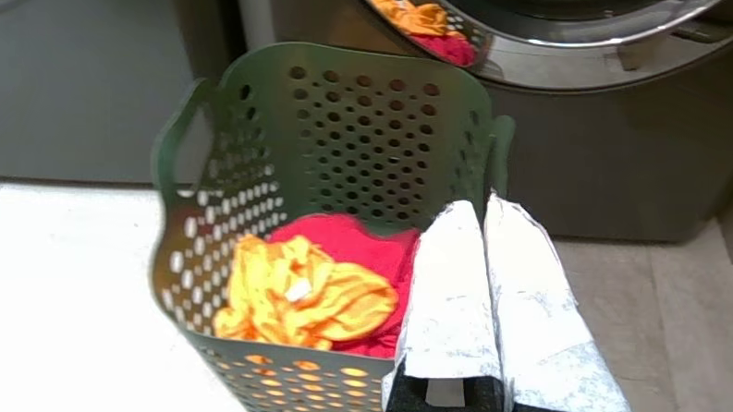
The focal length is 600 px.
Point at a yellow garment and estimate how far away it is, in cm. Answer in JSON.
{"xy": [419, 20], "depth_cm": 63.8}
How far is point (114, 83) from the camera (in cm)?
76.5
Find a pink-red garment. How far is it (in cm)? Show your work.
Position in the image: (452, 48)
Edge pixels: (426, 35), (475, 59)
Size in the image = sqrt((475 - 426)^2 + (59 - 35)^2) = 55 px
Physical size ≈ 6.0 cm
Distance = focal length * physical size / size in the image = 600 * 6.0 / 55 = 65.5 cm
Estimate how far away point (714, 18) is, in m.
0.615
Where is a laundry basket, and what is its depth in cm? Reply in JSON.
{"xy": [358, 133], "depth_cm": 76.8}
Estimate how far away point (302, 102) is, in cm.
73.5
